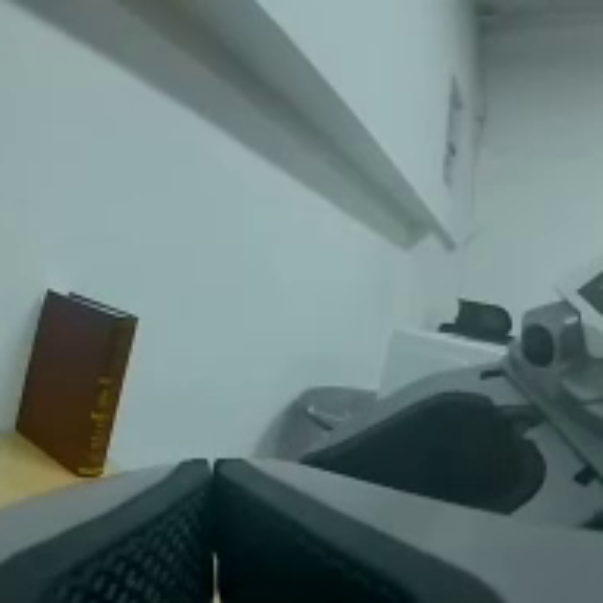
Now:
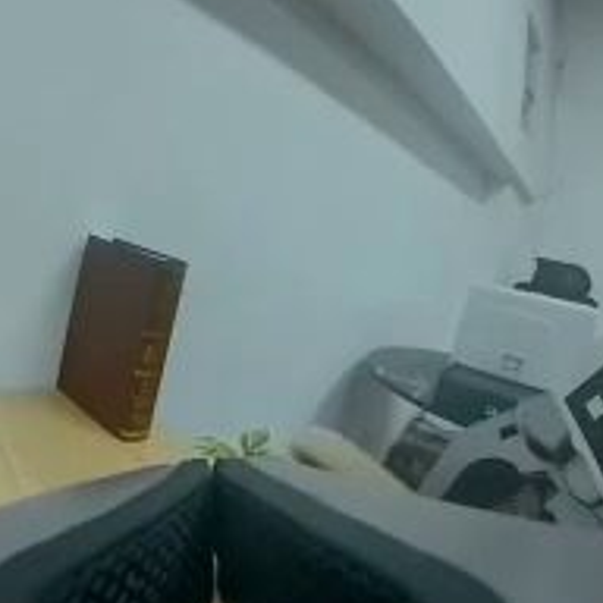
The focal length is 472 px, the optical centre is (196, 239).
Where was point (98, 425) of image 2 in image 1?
[58, 463]
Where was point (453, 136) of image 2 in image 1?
[379, 190]
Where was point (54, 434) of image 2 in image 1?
[18, 473]
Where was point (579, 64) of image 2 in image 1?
[500, 119]
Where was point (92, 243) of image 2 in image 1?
[51, 297]
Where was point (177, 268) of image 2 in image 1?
[128, 322]
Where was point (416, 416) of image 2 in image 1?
hidden
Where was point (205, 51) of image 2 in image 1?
[153, 123]
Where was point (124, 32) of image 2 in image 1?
[82, 107]
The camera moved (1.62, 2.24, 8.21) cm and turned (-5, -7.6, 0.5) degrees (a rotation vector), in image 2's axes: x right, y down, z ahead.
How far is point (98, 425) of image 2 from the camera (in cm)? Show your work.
Match in image 1: (58, 463)
Lens distortion: too large to triangulate
Depth by eye ≈ 55.6 cm
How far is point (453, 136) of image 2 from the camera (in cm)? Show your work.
Match in image 1: (379, 190)
Lens distortion: too large to triangulate
Depth by eye ≈ 159.5 cm
